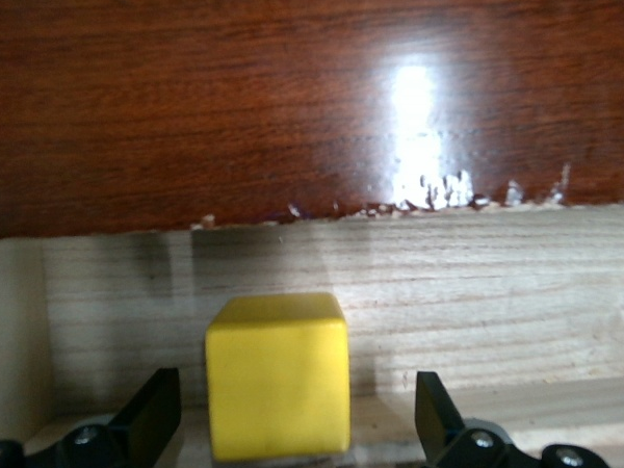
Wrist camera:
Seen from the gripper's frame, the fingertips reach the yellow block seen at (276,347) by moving 7 millimeters to the left, 24 millimeters up and 23 millimeters back.
